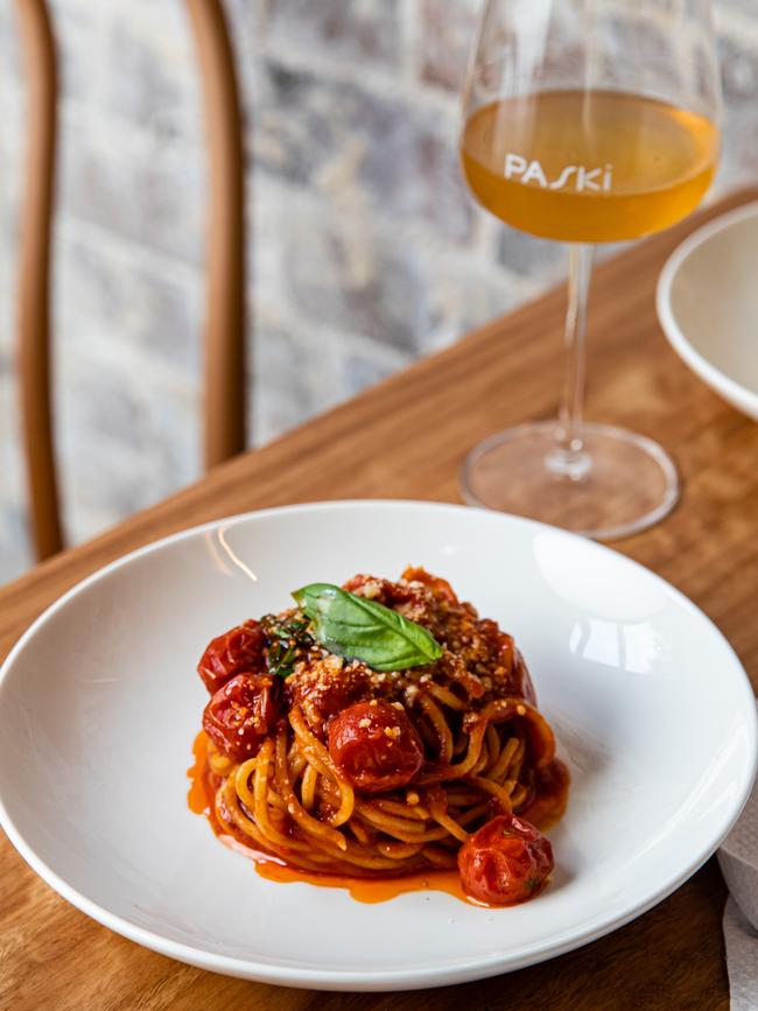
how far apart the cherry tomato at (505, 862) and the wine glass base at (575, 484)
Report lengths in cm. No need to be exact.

27 cm.

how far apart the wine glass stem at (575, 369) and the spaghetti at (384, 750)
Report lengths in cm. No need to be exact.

26 cm.

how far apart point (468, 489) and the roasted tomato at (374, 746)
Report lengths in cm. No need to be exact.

23 cm.

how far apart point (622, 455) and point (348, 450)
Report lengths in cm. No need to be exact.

11 cm.

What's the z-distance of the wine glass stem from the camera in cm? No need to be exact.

83 cm.

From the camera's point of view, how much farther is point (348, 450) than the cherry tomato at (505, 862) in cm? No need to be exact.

26 cm.

